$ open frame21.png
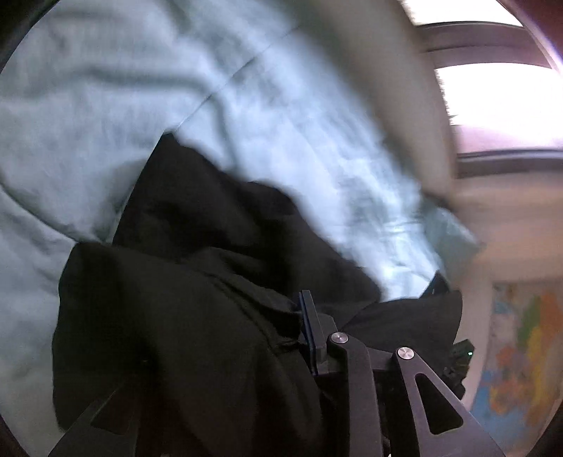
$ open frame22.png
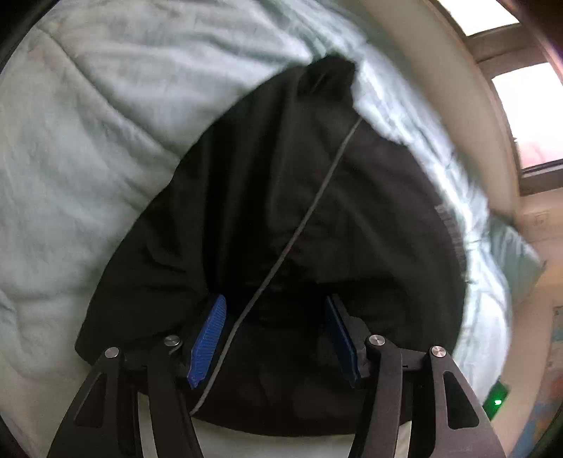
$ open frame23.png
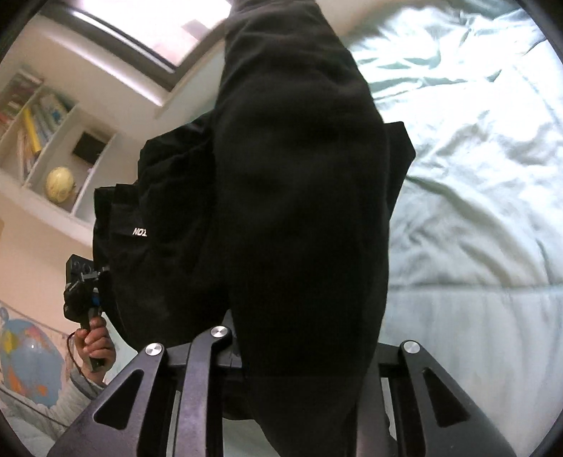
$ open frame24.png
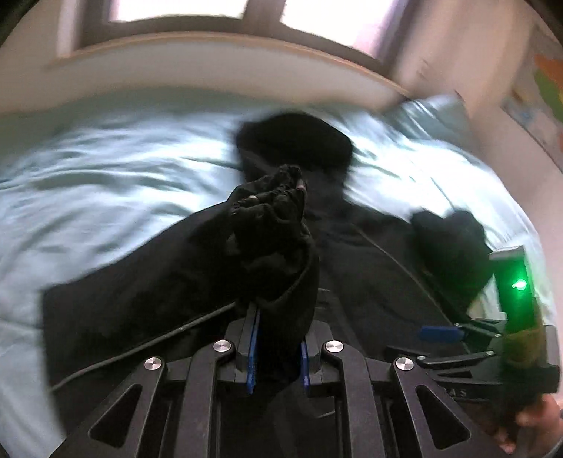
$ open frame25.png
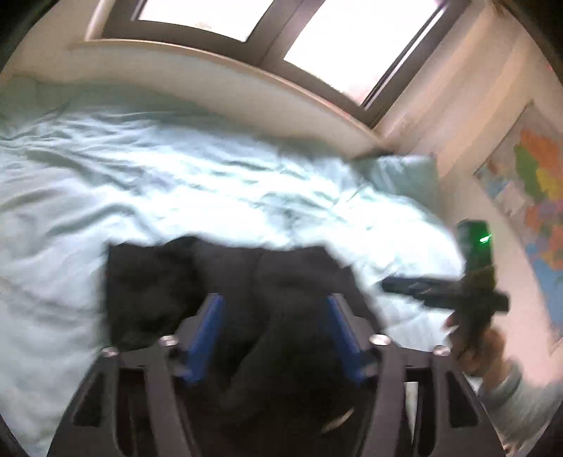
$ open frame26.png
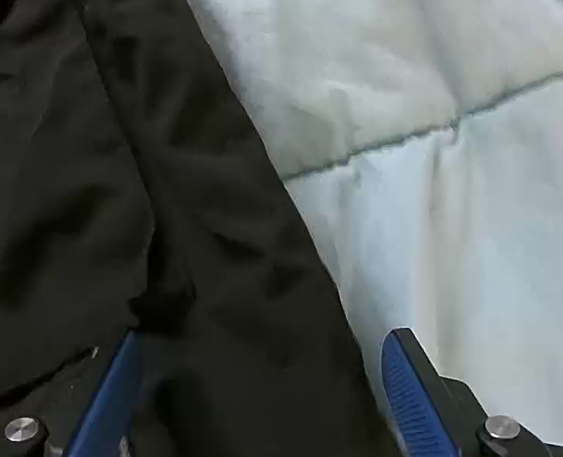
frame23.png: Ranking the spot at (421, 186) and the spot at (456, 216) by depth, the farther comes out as the spot at (421, 186).
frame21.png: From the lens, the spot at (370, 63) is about 0.390 m away.
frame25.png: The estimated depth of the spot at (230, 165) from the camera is 0.471 m.
